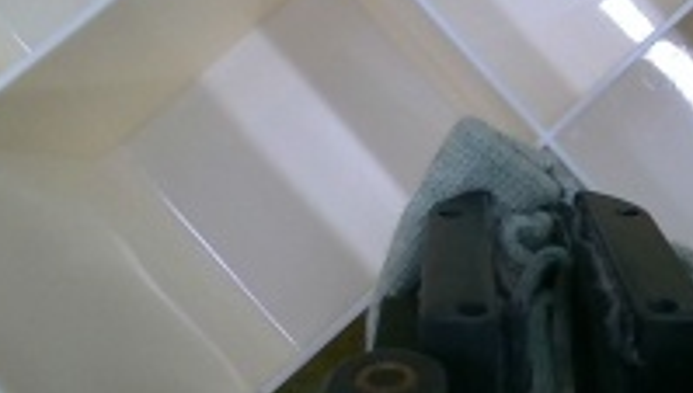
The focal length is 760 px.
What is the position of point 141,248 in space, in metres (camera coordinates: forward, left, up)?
(0.155, 0.039, -0.010)

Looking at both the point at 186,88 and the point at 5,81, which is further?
the point at 186,88

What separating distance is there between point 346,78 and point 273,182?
0.026 metres

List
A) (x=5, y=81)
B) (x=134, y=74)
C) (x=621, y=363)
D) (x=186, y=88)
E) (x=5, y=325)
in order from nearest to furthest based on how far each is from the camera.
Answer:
(x=621, y=363) < (x=5, y=325) < (x=5, y=81) < (x=134, y=74) < (x=186, y=88)

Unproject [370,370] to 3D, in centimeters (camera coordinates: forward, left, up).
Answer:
(6.9, -0.2, -1.6)

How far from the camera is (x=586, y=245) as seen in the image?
0.087 meters

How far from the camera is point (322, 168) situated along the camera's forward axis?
15.7cm

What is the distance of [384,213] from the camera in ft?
0.508

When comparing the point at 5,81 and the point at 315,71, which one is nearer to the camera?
the point at 5,81

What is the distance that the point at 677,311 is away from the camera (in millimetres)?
69

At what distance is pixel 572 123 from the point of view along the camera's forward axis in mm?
144

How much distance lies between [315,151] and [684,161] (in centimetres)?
7.6

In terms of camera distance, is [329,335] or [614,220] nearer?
[614,220]

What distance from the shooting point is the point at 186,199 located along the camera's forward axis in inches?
6.32

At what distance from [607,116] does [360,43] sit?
0.053 m

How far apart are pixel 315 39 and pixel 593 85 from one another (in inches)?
2.26

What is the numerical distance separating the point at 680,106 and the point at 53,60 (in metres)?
0.114

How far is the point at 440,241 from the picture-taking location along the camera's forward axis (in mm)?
88

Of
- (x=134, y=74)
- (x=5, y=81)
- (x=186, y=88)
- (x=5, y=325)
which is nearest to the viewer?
(x=5, y=325)

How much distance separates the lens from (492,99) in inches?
5.55

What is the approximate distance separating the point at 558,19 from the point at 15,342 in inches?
4.43

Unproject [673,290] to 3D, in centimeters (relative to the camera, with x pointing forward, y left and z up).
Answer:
(7.3, -3.3, -1.0)

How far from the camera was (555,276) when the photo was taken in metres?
0.094
